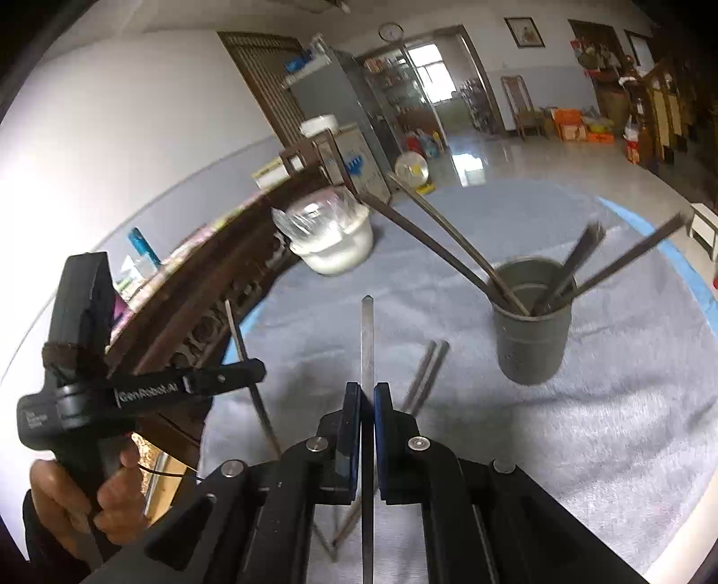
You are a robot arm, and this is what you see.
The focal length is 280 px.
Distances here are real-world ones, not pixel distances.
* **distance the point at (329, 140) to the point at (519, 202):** 1285 mm.
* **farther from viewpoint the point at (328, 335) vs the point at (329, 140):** The point at (329, 140).
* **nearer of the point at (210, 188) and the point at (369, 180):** The point at (210, 188).
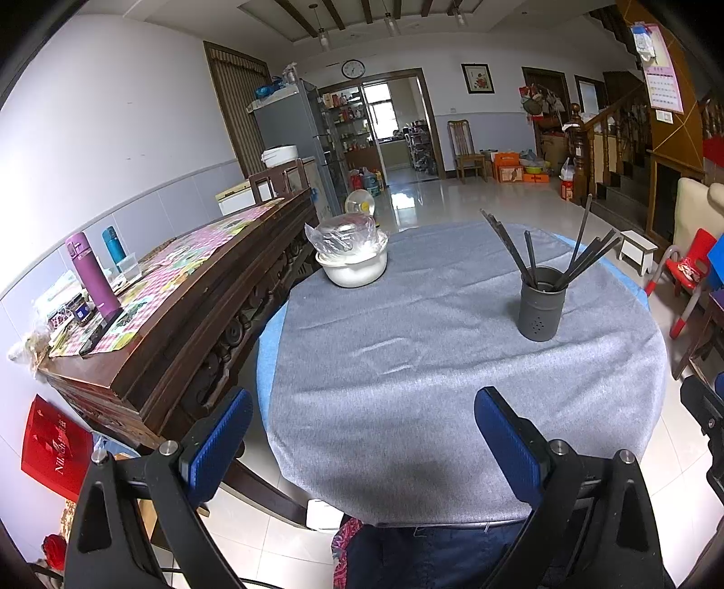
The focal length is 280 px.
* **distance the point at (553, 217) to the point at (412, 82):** 3178 mm.
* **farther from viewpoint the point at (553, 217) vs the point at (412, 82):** The point at (412, 82).
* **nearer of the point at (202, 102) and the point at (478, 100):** The point at (202, 102).
